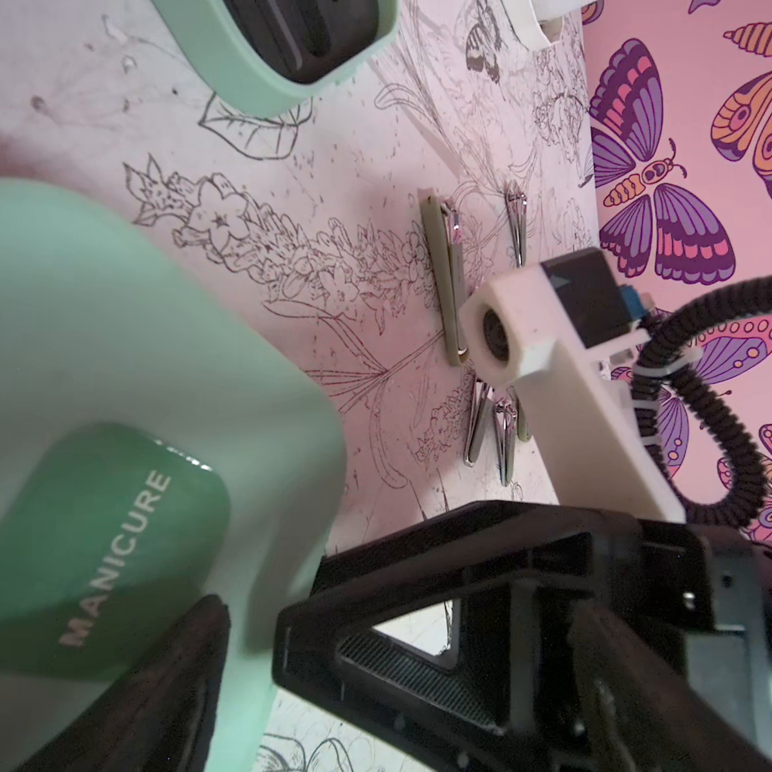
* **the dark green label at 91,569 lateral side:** left
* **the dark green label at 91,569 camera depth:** 0.082 m
